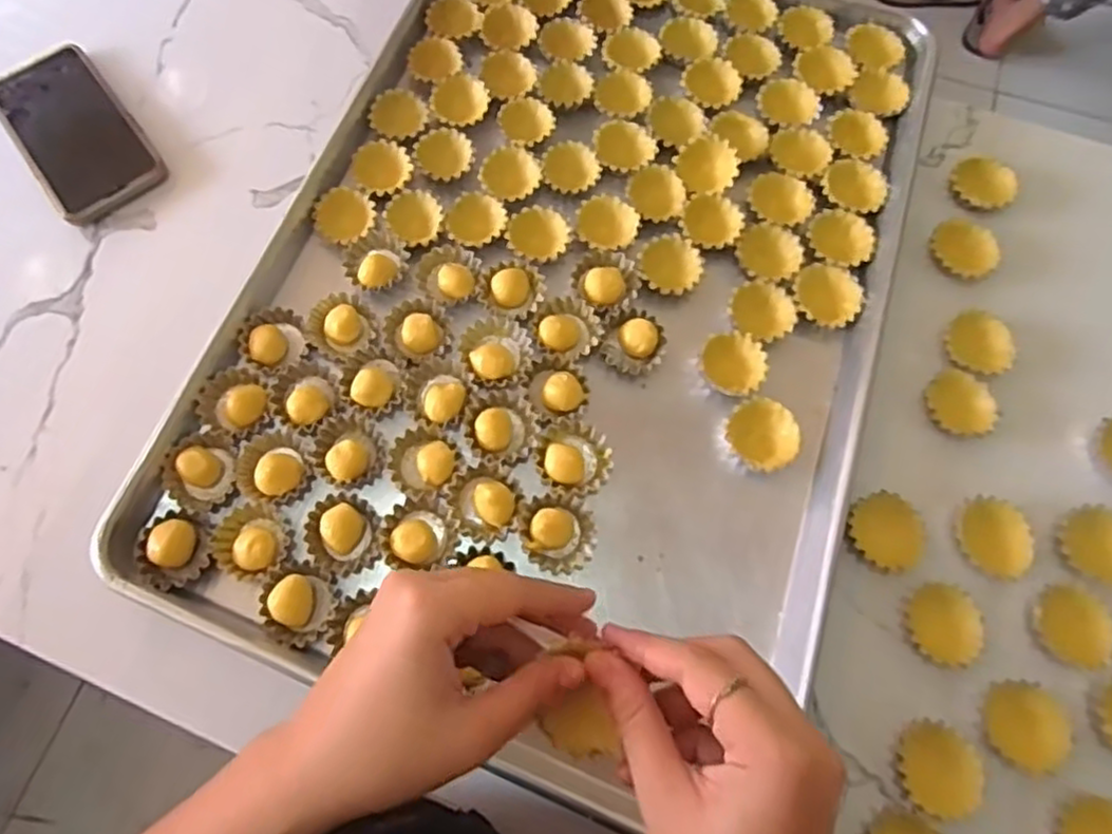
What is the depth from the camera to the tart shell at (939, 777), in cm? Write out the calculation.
Edges: (938, 723), (939, 821)
True size parallel to the image plane: about 5.2 cm
Apparent size = sqrt((939 - 938)^2 + (821 - 723)^2) = 98 px
Focal length: about 730 px
Distance from the camera = focal length * true size / apparent size = 730 * 5.2 / 98 = 38.7 cm
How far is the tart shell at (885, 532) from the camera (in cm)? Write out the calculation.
Edges: (885, 491), (885, 573)
True size parallel to the image plane: about 4.9 cm
Apparent size = 573 - 491 = 82 px
Distance from the camera = focal length * true size / apparent size = 730 * 4.9 / 82 = 43.6 cm
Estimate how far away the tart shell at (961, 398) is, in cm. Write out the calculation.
Edges: (924, 403), (997, 403)
True size parallel to the image plane: about 4.7 cm
Apparent size = 997 - 924 = 73 px
Distance from the camera = focal length * true size / apparent size = 730 * 4.7 / 73 = 47.0 cm
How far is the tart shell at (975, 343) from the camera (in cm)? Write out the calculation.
Edges: (942, 343), (1015, 343)
True size parallel to the image plane: about 4.8 cm
Apparent size = 1015 - 942 = 73 px
Distance from the camera = focal length * true size / apparent size = 730 * 4.8 / 73 = 48.0 cm
